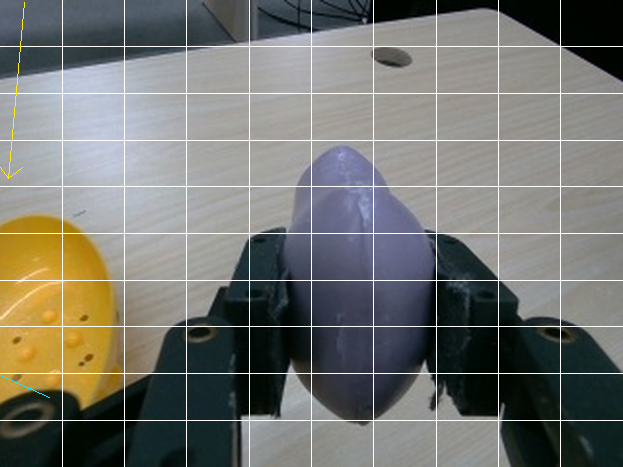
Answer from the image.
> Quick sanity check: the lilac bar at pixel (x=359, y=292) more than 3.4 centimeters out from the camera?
yes
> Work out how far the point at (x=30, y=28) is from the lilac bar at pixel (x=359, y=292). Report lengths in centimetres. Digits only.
266.0
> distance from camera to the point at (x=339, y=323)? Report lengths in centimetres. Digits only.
7.8
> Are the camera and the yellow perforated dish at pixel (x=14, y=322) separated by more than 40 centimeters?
no
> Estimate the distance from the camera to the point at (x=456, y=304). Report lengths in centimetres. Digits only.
7.7
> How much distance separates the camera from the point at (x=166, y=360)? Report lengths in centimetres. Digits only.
6.3
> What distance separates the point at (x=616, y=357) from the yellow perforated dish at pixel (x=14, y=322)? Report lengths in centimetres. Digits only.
35.6
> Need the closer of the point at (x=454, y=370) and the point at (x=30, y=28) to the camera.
point at (x=454, y=370)
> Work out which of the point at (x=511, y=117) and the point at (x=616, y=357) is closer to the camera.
point at (x=616, y=357)
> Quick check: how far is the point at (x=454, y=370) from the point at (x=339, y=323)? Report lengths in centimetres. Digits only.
2.3
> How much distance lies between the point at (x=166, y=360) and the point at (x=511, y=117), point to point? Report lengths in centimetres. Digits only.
47.3
